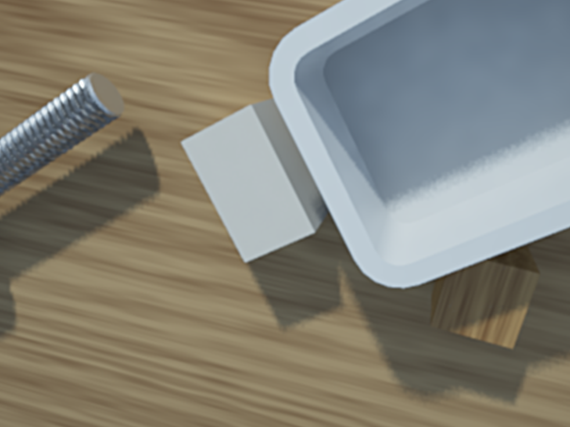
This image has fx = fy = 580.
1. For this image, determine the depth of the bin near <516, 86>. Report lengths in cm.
around 22.0 centimetres
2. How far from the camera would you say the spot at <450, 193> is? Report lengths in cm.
around 23.6 centimetres
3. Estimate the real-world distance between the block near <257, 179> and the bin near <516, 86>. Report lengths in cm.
around 10.3 centimetres
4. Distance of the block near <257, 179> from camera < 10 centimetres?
nope
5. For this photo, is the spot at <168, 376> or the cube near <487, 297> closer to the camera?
the cube near <487, 297>
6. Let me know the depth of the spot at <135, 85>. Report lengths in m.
around 0.261 metres
